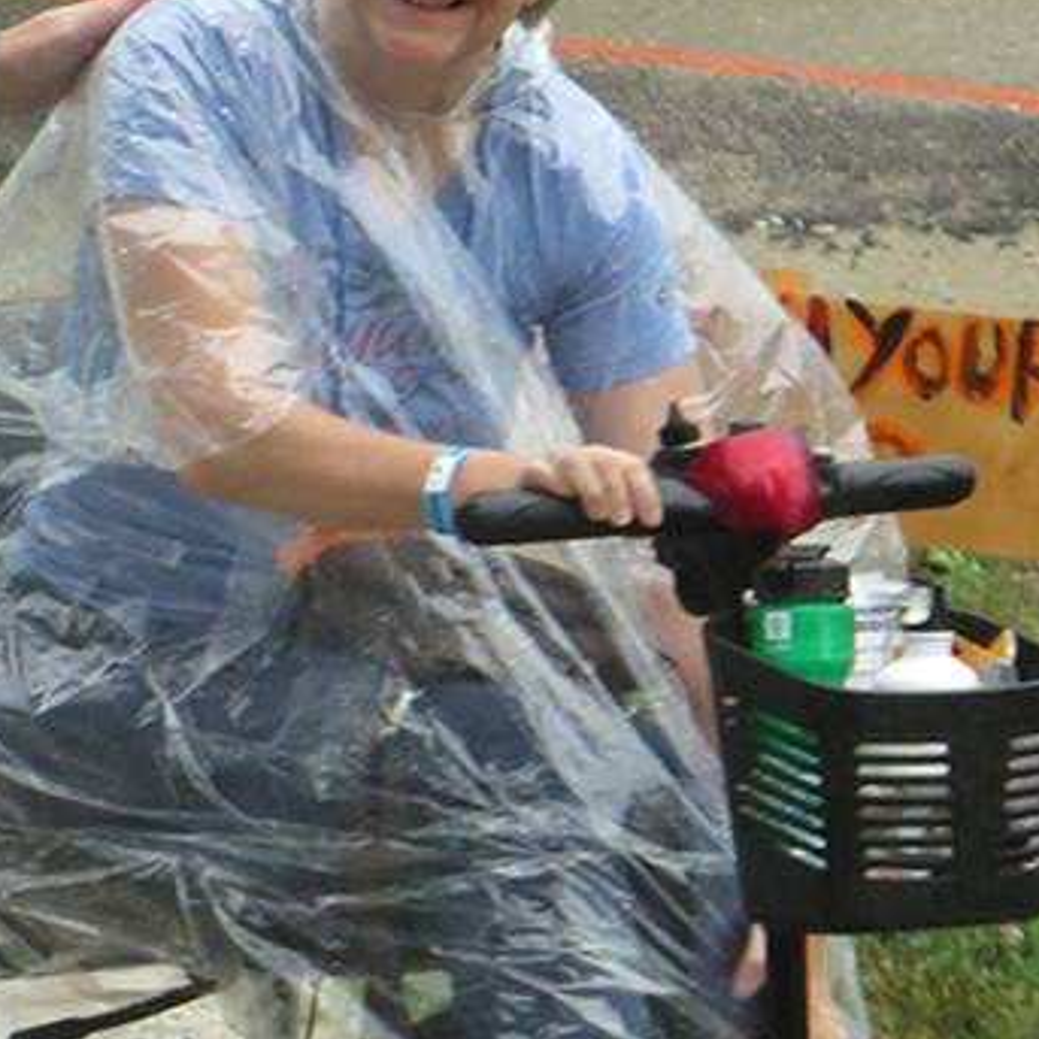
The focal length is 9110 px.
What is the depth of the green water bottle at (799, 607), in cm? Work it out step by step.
Edges: (806, 545), (807, 680)
Physical size ~ 8.4 cm
Size in the image = sqrt((807 - 806)**2 + (680 - 545)**2) = 135 px
Depth = focal length * physical size / size in the image = 9110 * 8.4 / 135 = 566.8 cm
